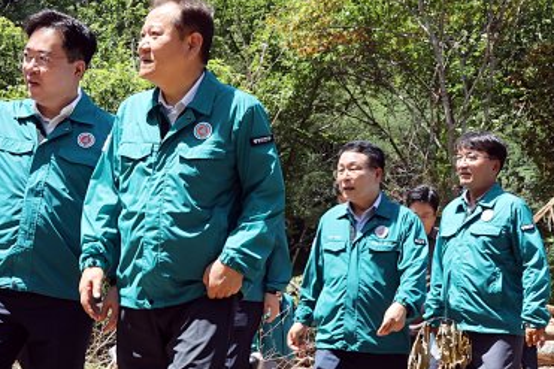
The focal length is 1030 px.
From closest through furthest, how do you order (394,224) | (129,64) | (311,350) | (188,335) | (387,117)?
1. (188,335)
2. (394,224)
3. (311,350)
4. (129,64)
5. (387,117)

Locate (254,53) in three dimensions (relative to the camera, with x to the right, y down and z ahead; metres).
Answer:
(-0.45, -2.65, 21.06)

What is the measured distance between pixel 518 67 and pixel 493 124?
112cm

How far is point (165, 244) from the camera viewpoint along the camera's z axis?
335 centimetres

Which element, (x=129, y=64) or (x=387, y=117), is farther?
(x=387, y=117)

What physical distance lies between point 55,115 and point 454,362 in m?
1.72

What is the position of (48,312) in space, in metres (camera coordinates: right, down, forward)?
(-0.82, 0.46, 3.68)

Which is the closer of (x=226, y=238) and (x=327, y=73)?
(x=226, y=238)

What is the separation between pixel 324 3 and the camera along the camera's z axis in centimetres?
1747

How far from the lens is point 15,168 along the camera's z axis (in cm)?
376

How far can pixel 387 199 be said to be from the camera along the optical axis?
478 centimetres

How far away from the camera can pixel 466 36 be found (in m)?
17.7

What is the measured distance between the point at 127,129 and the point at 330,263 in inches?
59.5

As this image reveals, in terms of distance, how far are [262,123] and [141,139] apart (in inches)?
16.3

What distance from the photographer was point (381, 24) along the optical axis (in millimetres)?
17359

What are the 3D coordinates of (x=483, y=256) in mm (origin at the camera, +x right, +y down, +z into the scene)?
(1007, 351, 5046)

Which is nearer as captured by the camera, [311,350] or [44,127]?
[44,127]

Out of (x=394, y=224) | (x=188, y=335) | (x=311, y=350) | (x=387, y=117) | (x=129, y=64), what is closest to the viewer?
(x=188, y=335)

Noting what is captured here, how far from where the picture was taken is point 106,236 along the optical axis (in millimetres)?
3479

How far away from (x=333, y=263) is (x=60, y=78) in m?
1.59

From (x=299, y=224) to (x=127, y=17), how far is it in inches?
237

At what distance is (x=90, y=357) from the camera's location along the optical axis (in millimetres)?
9093

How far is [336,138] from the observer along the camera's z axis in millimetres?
20470
